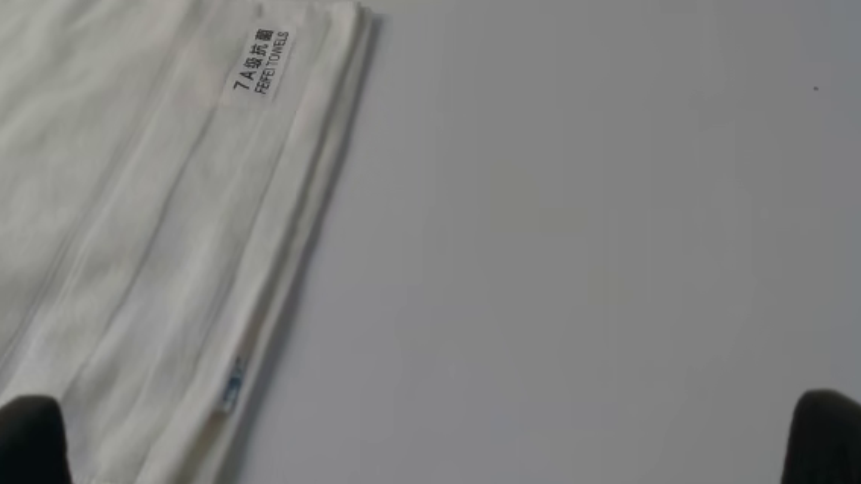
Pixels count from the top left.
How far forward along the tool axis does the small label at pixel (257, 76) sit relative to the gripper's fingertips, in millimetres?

426 millimetres along the approach axis.

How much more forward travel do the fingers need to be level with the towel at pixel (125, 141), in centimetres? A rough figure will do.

Roughly 38 centimetres ahead of the tips.

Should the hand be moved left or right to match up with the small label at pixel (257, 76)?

Left, that's it.

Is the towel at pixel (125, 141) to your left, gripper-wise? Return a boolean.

True

